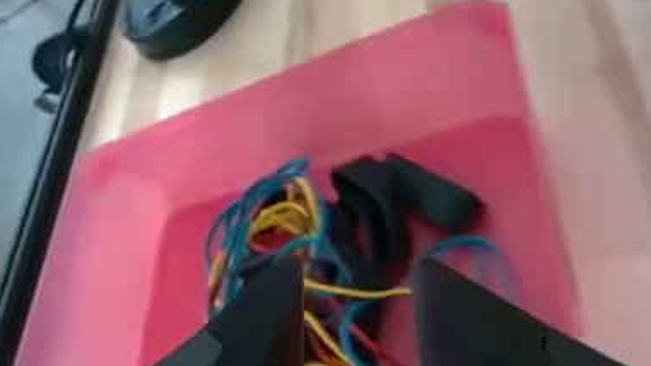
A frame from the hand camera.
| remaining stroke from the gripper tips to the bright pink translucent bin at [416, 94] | 16.3cm |
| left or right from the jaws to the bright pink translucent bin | right |
